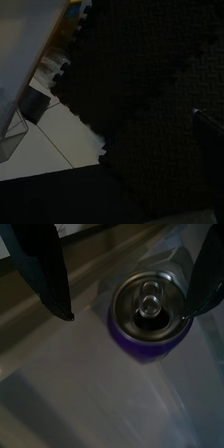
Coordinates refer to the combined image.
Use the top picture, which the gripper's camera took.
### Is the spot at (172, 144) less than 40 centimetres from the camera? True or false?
false

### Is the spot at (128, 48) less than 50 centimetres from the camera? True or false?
false

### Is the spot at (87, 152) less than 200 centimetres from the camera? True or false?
true

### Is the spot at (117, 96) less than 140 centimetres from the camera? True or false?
true

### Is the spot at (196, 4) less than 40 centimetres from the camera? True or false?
false

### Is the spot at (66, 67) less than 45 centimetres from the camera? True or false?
false

